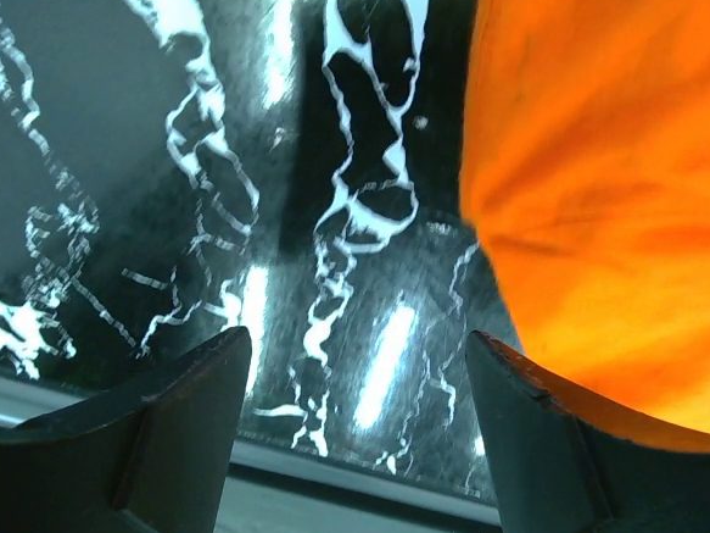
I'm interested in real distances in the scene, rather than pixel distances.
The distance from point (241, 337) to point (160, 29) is 8.5 cm.
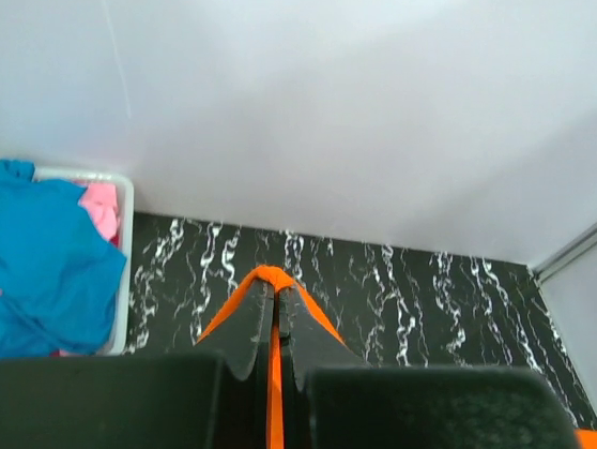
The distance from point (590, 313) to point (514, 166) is 40.8 cm.
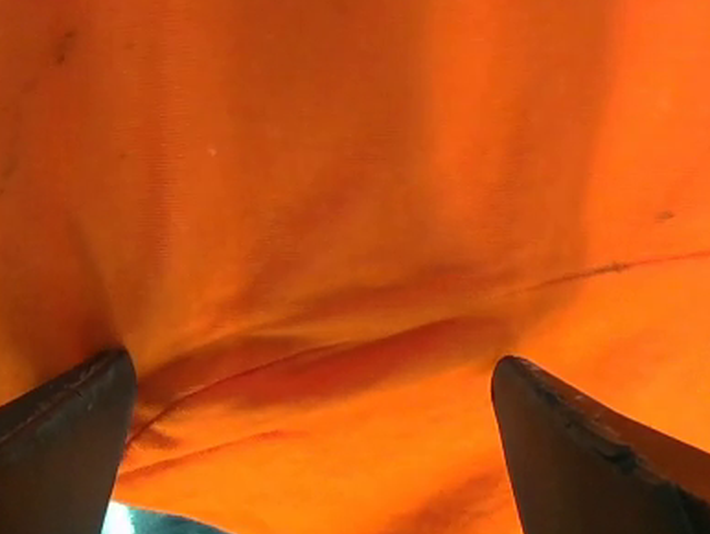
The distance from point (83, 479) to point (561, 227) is 10.0 cm.
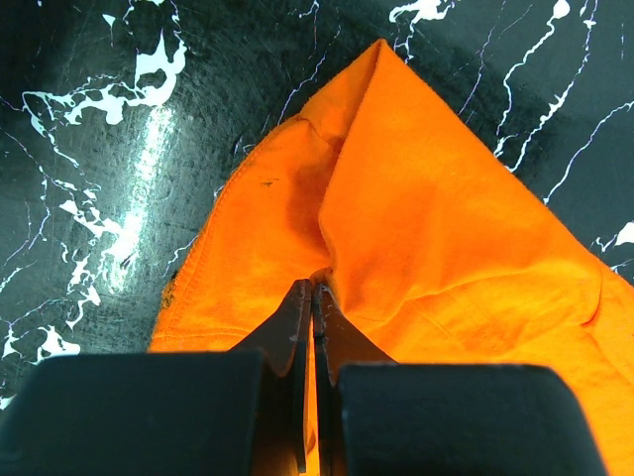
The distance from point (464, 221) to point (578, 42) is 8.8 cm.
